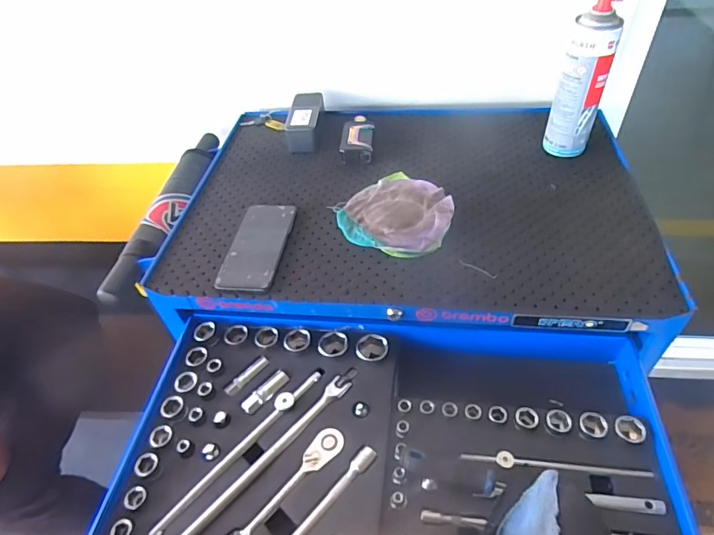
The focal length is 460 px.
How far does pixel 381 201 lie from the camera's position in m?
0.665

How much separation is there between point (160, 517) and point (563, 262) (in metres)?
0.554

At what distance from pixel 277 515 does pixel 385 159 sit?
1.735 feet

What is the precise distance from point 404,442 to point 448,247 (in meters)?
0.251

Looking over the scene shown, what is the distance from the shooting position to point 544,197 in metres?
0.664

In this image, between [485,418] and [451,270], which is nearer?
[485,418]

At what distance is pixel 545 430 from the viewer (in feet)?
1.688

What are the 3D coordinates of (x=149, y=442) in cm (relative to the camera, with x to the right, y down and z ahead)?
(-24.2, 20.4, 53.1)

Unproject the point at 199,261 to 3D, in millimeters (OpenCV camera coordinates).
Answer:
(-218, -9, 632)

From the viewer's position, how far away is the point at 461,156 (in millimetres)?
757

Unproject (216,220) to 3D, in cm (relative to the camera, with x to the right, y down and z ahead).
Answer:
(-21.2, -7.2, 69.0)

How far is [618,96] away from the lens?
820 millimetres

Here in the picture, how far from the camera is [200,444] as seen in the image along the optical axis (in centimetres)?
53.5

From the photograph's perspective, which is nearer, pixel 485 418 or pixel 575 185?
pixel 485 418

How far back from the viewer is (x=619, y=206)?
2.057 ft

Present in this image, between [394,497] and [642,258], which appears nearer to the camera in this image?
[394,497]

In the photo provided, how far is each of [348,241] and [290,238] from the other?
0.272ft

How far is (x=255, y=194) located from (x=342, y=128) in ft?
0.631

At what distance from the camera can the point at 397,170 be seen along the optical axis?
73.8cm

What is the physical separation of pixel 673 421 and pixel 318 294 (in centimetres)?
121.1

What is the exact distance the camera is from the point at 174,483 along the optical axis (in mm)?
509

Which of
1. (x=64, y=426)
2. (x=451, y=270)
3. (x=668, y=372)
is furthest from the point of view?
(x=668, y=372)

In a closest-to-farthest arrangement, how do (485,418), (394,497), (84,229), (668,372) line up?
1. (394,497)
2. (485,418)
3. (668,372)
4. (84,229)
